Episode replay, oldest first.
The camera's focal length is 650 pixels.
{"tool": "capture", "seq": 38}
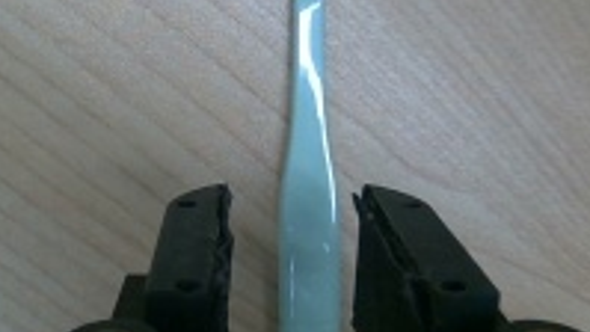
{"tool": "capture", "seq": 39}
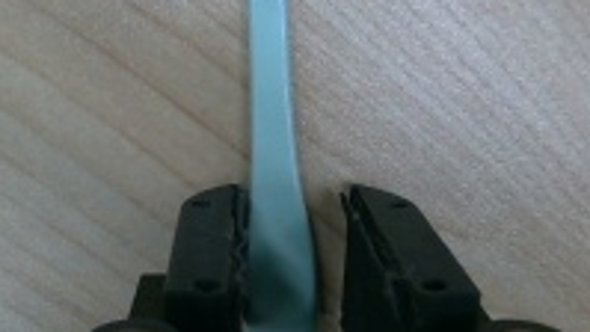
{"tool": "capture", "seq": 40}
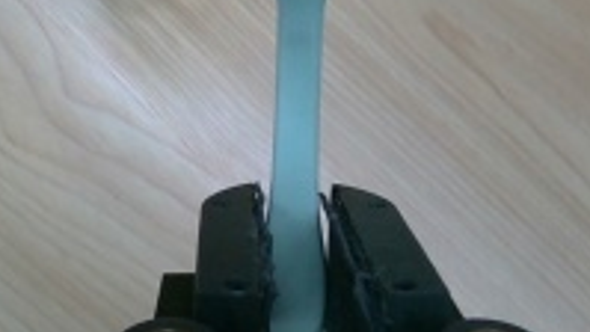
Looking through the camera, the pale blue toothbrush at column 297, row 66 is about 9.5 cm away.
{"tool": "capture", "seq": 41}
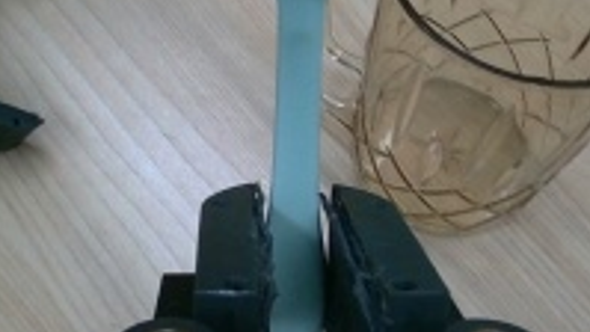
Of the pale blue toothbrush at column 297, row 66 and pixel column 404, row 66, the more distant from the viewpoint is pixel column 404, row 66.
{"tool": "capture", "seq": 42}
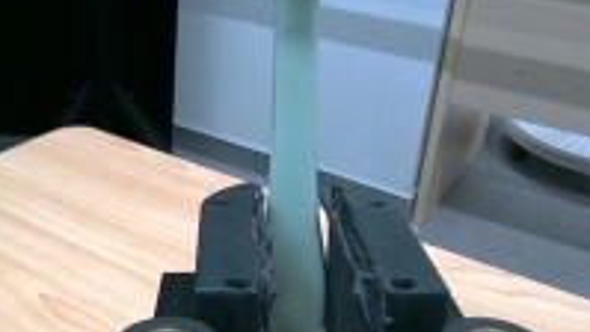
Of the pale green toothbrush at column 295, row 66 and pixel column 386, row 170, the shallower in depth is the pale green toothbrush at column 295, row 66.
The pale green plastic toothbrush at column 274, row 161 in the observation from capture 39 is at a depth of 10.2 cm.
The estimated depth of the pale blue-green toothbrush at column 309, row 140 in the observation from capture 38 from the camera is 13.1 cm.
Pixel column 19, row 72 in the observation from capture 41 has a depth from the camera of 26.7 cm.
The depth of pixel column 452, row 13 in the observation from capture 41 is 23.9 cm.
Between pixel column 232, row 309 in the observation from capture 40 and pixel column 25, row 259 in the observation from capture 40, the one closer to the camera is pixel column 232, row 309 in the observation from capture 40.
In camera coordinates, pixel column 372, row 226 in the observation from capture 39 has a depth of 8.4 cm.
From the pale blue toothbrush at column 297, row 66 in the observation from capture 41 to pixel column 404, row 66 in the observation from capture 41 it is 8.2 cm.
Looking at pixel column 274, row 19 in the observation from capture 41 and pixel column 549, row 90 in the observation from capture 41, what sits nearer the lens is pixel column 549, row 90 in the observation from capture 41.
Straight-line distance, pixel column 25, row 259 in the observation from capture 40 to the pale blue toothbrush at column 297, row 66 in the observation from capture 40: 14.5 cm.
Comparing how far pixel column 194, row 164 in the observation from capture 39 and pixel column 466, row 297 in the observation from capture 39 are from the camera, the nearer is pixel column 466, row 297 in the observation from capture 39.
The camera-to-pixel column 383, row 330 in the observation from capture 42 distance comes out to 7.5 cm.
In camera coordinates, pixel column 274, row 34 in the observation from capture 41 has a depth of 27.9 cm.
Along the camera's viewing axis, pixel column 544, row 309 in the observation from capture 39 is 11.5 cm out.
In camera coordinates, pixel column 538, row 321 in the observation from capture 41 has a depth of 22.7 cm.
